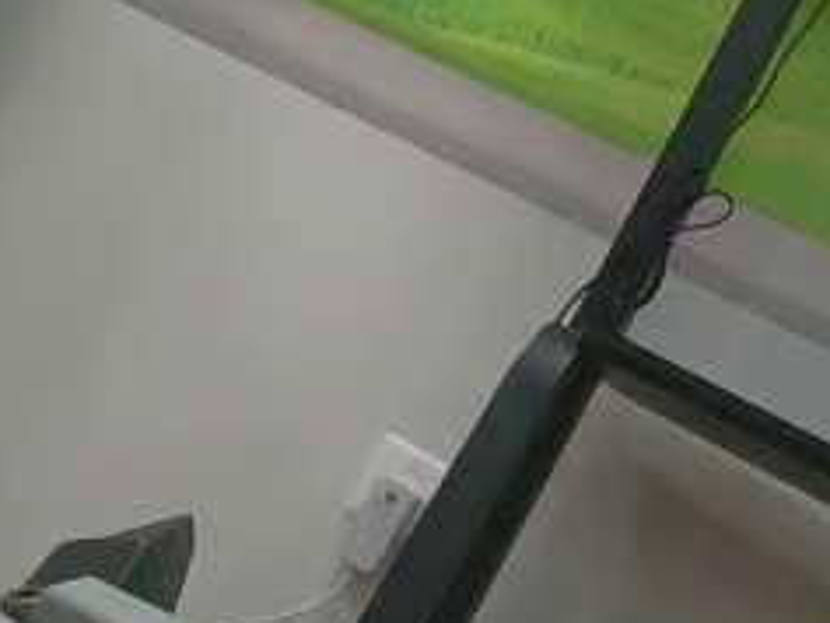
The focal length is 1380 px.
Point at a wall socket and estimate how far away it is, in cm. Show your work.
Location: (379, 516)
Edge pixels: (351, 568), (417, 449)
Size in the image = sqrt((417 - 351)**2 + (568 - 449)**2) = 136 px
Actual size ~ 12.4 cm
Depth = focal length * actual size / size in the image = 1380 * 12.4 / 136 = 125.8 cm
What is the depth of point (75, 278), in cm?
139.1
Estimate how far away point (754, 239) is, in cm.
126.9
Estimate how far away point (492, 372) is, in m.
1.288
